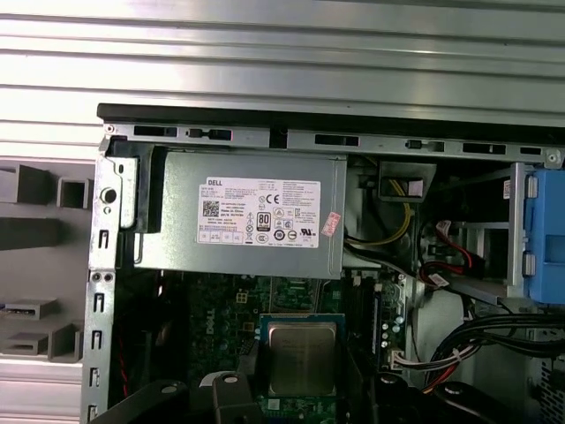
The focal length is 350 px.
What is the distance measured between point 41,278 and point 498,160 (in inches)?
17.21

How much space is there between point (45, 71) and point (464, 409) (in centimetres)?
48.0

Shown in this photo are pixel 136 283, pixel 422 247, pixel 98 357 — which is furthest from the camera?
pixel 422 247

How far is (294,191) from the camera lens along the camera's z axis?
222 mm

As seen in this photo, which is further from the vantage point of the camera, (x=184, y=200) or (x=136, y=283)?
(x=136, y=283)

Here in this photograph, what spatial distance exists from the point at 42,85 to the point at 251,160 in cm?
31.7

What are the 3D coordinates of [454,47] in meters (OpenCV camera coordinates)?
(0.191, -0.189, 0.385)

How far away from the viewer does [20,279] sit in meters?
0.372

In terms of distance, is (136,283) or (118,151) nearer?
(118,151)

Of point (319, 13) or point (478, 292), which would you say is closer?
point (478, 292)

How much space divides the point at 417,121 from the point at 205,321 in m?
0.277

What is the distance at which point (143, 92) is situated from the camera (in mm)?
385

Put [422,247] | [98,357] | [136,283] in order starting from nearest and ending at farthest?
1. [98,357]
2. [136,283]
3. [422,247]

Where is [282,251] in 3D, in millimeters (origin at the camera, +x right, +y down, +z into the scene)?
(-1, 22, 222)

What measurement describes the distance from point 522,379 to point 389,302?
0.575 ft

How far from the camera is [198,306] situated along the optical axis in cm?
36.3

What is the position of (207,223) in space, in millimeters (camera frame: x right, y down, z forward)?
(-48, 5, 222)

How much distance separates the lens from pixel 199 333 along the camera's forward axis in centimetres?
36.2

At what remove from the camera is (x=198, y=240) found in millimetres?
222

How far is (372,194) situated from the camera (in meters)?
0.374

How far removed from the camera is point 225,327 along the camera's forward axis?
1.169ft

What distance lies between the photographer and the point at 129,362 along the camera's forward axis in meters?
0.219

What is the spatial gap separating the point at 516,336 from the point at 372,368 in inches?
9.81
